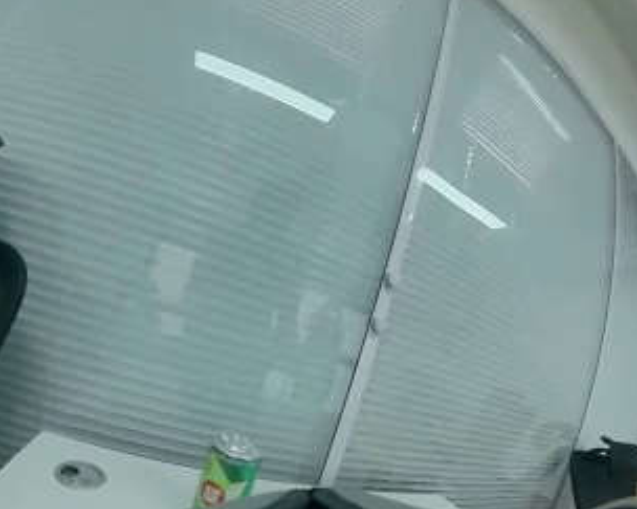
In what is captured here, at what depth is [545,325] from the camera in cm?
84.8

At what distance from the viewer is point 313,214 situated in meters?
0.611

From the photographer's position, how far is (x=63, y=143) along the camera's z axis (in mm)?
469

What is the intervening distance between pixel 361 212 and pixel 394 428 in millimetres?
467

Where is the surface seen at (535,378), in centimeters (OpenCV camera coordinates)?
(67.3, 34.4, 80.8)

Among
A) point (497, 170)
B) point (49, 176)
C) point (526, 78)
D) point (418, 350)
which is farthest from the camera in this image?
point (526, 78)

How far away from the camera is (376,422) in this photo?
1.939 feet

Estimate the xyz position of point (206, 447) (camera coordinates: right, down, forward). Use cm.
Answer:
(-20.3, 33.4, 47.0)

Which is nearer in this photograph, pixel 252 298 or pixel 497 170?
pixel 252 298

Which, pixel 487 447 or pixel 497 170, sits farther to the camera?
pixel 497 170

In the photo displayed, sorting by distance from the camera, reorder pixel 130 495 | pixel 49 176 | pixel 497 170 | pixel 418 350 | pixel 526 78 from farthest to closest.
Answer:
pixel 526 78 → pixel 497 170 → pixel 418 350 → pixel 49 176 → pixel 130 495

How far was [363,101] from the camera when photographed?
69.2cm

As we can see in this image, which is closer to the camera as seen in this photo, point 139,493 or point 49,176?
point 139,493

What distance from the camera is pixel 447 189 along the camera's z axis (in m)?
0.744

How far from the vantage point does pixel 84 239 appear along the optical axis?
0.462 meters

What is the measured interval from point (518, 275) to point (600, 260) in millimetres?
615

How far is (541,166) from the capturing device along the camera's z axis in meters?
0.933

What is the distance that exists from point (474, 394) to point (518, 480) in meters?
0.445

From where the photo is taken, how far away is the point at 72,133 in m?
0.476

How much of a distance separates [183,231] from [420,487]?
77.3 centimetres

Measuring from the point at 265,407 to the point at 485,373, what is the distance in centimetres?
57.4

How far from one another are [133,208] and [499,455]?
1.092m

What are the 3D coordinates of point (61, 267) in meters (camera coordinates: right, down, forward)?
(-0.419, -0.001, 0.441)
